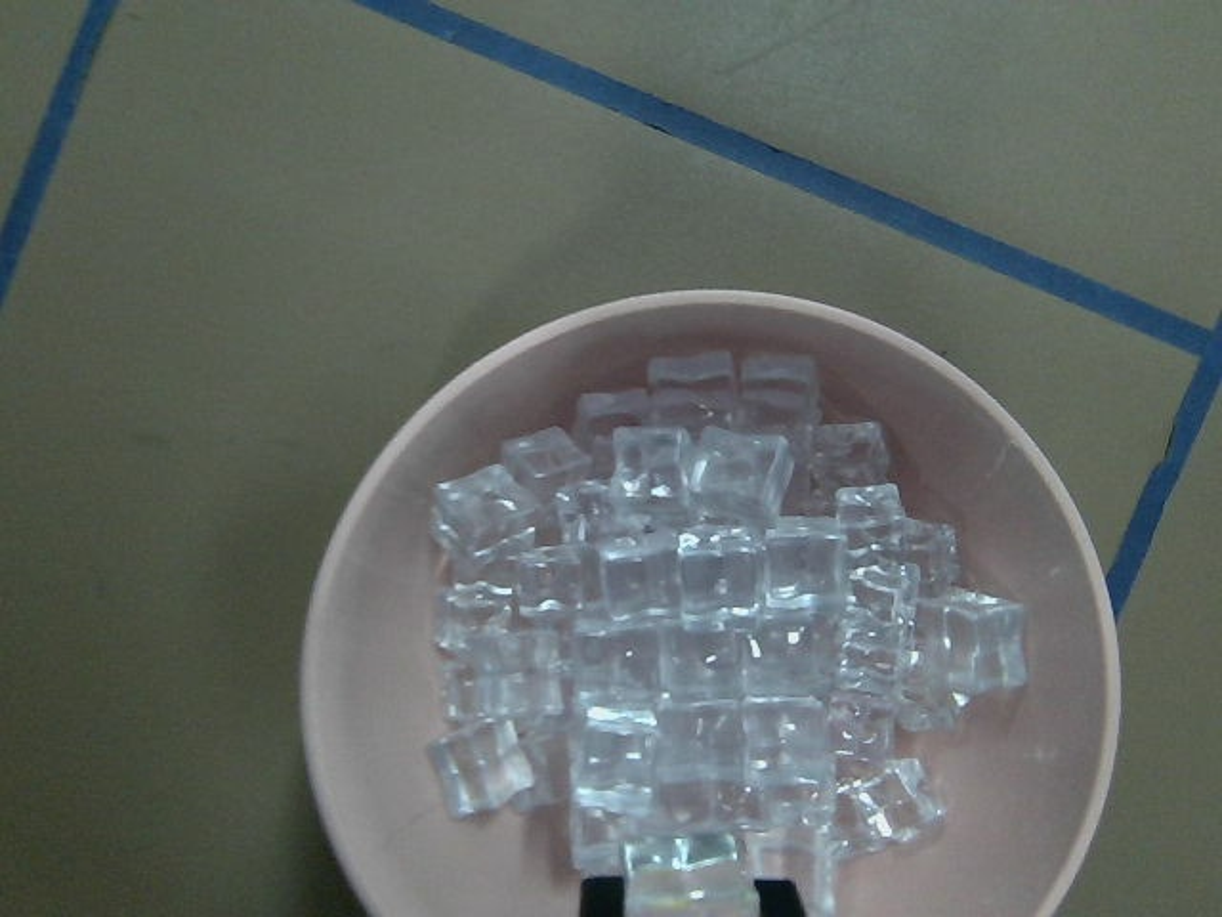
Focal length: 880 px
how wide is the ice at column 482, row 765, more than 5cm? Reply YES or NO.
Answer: NO
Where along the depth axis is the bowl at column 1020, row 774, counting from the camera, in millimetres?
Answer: Roughly 241mm.
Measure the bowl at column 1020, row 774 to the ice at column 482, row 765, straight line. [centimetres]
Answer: The distance is about 15.4cm.
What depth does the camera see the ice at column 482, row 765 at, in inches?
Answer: Its depth is about 10.6in.
